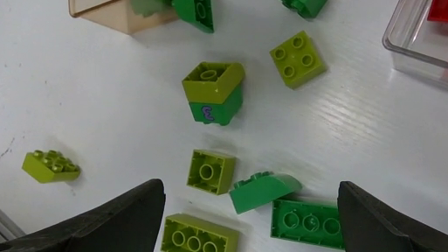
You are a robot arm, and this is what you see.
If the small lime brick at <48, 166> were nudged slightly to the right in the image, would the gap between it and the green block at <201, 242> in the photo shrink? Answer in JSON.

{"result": "yes"}

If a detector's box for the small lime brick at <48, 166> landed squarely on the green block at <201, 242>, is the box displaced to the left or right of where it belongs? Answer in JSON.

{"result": "right"}

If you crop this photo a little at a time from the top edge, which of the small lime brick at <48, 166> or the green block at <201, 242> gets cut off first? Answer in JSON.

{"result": "the small lime brick"}

